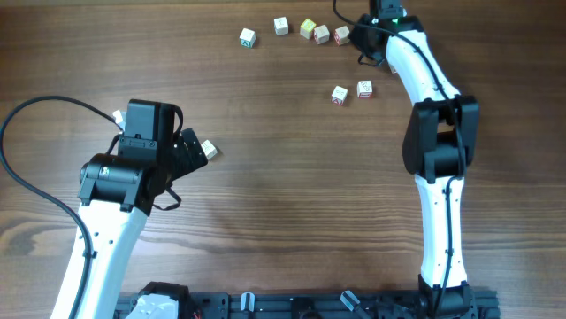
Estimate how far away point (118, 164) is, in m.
0.465
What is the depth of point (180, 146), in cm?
64.2
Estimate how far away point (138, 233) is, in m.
0.476
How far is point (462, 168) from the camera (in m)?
0.637
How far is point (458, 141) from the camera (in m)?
0.621
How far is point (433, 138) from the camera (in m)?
0.615
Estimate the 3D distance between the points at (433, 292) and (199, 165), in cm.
44.6
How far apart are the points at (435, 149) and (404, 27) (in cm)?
24.7
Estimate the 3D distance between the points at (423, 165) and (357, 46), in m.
0.395
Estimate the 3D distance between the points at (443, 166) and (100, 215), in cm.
49.8
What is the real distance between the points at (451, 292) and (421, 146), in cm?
26.1
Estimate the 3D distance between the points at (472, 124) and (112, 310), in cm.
54.8
